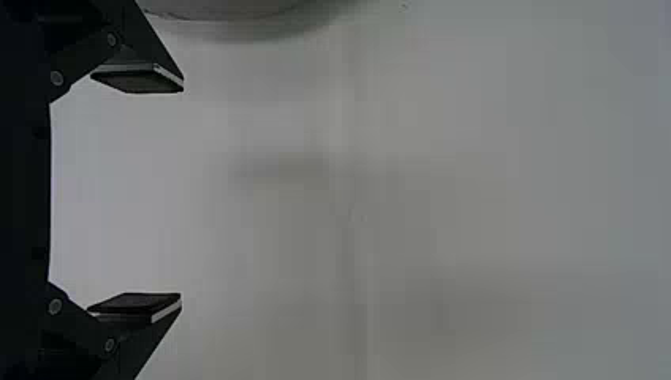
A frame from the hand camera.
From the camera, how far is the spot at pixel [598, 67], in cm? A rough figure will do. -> roughly 28 centimetres
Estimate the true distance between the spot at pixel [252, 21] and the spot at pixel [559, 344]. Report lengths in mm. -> roughly 331 millimetres
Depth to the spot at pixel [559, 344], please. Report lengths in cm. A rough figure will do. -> roughly 26 centimetres
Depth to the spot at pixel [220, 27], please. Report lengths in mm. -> roughly 244 millimetres
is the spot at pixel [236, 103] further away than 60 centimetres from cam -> no
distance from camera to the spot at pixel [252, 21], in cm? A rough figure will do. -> roughly 25 centimetres
